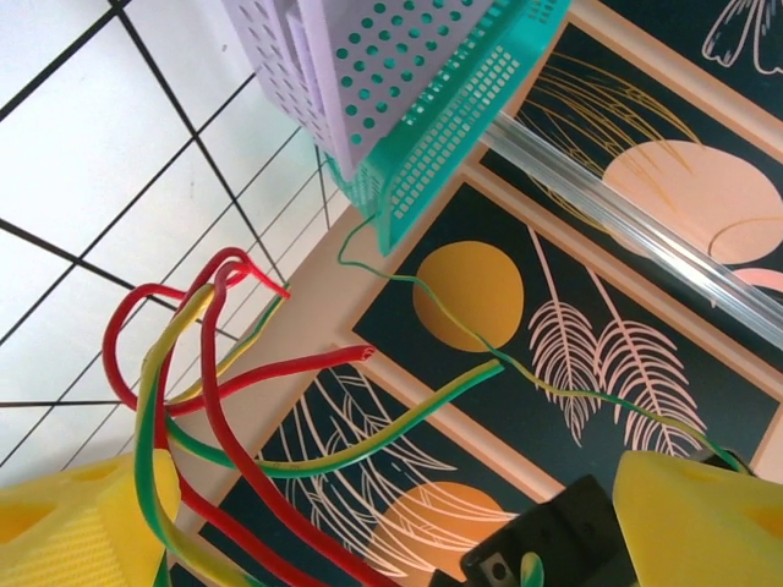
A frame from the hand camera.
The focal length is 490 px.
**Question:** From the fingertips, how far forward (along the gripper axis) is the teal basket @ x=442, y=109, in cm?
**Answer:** Approximately 28.0 cm.

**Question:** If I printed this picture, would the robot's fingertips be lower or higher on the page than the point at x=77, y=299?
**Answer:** Lower.

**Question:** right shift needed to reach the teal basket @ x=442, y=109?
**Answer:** Yes.

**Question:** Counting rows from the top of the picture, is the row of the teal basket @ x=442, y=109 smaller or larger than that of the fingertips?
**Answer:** Smaller.

